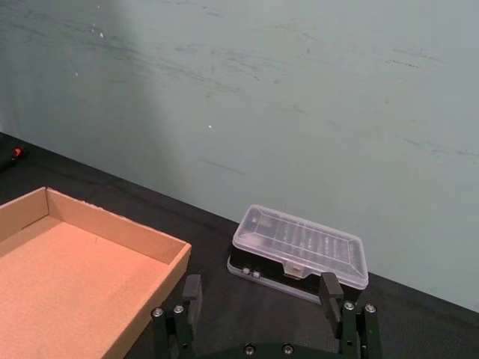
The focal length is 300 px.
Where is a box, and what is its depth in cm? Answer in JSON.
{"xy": [283, 250], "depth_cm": 34.1}
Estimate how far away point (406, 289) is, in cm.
38.6
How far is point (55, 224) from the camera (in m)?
0.359
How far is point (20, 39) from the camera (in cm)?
79.4
